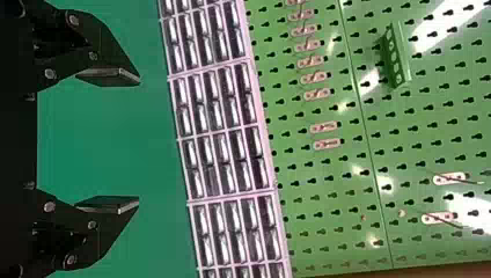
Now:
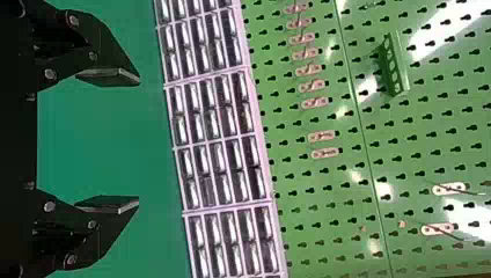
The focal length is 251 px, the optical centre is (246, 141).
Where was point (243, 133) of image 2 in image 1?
[246, 124]
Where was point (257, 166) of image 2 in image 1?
[260, 156]
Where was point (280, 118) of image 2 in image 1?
[283, 110]
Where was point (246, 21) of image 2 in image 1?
[248, 13]
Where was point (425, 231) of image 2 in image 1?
[425, 220]
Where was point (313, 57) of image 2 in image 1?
[315, 49]
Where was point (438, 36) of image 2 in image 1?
[440, 27]
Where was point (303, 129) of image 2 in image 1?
[306, 120]
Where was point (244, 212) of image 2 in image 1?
[248, 201]
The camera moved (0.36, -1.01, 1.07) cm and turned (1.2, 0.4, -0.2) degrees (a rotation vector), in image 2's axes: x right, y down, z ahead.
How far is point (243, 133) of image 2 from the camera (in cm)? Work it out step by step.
In image 1: (246, 124)
Lens distortion: small
Without the rotation = (246, 124) rotated by (-1.2, -0.4, 0.2) degrees = (244, 129)
Disparity in y = 129 - 133 = -4 px, too small to triangulate
Depth by eye ~ 60.9 cm
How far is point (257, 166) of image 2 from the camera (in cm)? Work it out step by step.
In image 1: (260, 156)
Lens distortion: small
Without the rotation = (260, 156) rotated by (-1.2, -0.4, 0.2) degrees = (258, 161)
Disparity in y = 161 - 166 = -5 px, too small to triangulate
Depth by eye ~ 59.5 cm
